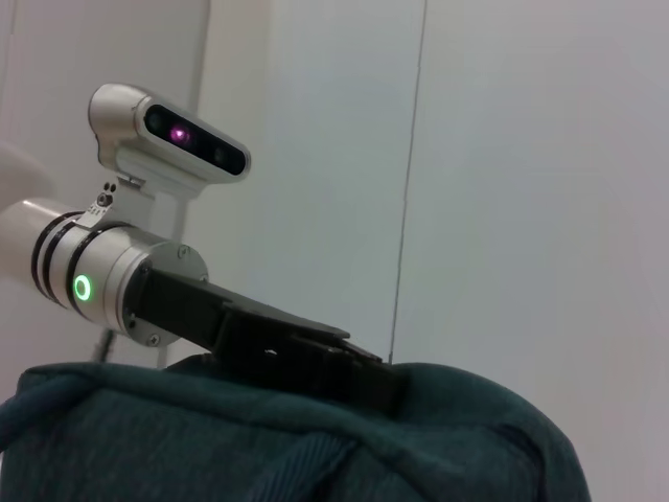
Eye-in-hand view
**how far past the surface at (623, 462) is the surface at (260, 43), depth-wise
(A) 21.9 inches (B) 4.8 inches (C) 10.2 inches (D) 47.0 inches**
(A) 21.9 inches

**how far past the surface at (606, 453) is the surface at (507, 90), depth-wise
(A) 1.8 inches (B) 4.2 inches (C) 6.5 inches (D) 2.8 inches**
(B) 4.2 inches

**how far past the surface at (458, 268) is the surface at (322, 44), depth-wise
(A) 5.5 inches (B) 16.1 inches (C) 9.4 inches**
(C) 9.4 inches

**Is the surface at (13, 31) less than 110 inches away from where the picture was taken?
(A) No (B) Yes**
(B) Yes

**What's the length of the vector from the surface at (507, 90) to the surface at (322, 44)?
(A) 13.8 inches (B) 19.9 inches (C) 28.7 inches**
(A) 13.8 inches

